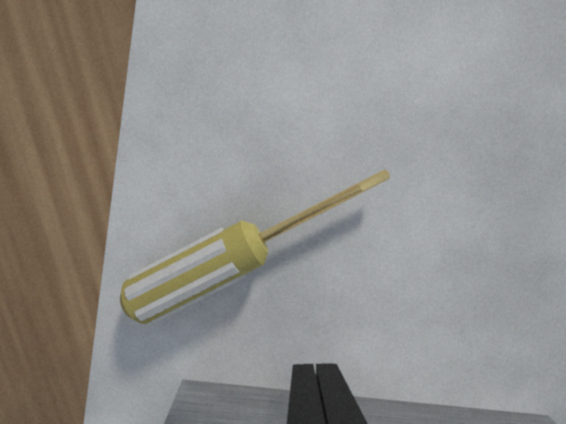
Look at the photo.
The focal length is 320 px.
camera depth of the screwdriver located at (215, 261): 9.9 centimetres.
the spot at pixel (334, 231) distance from viewpoint: 11.6 centimetres.
estimated 3D distance, the screwdriver located at (215, 261) to the spot at pixel (192, 394): 5.5 centimetres.
depth reading for the spot at pixel (362, 82): 10.8 centimetres.
the spot at pixel (140, 259) depth estimate: 11.6 centimetres.
depth reading for the spot at pixel (330, 264): 11.8 centimetres.
lens-to-spot at pixel (370, 44) distance: 10.6 centimetres.
the spot at pixel (196, 232) z distance from camera: 11.5 centimetres.
